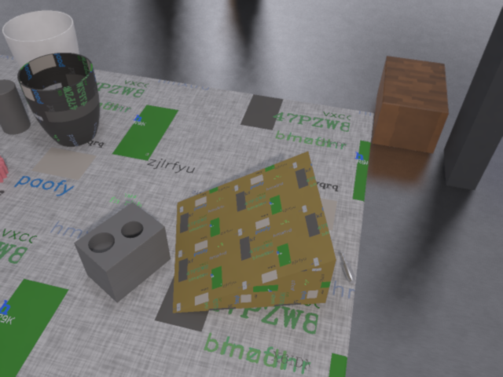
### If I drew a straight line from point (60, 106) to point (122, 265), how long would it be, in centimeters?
26

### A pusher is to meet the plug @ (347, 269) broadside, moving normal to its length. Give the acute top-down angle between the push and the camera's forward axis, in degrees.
80

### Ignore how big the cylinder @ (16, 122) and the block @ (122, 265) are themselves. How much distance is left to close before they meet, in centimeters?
28

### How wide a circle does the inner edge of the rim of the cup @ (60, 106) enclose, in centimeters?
9

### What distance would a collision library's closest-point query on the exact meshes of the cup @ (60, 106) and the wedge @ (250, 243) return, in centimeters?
18

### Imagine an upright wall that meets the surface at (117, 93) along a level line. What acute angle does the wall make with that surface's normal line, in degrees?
0

